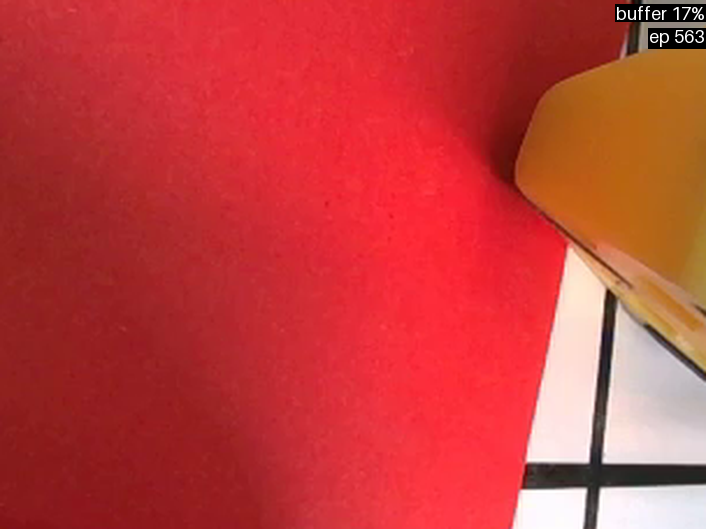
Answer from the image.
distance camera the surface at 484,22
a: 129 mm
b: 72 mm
a: 129 mm
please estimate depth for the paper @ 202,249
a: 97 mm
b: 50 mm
a: 97 mm
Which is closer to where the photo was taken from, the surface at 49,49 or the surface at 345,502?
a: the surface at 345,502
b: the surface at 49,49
b: the surface at 49,49
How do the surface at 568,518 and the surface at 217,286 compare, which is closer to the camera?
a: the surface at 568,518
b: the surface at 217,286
b: the surface at 217,286
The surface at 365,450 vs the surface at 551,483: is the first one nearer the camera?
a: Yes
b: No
a: Yes
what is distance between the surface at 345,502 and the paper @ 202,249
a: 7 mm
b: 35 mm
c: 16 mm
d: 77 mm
b: 35 mm
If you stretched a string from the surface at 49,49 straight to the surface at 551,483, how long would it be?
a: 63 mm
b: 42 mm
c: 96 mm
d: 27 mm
c: 96 mm
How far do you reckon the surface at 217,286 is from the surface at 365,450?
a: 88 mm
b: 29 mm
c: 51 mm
b: 29 mm
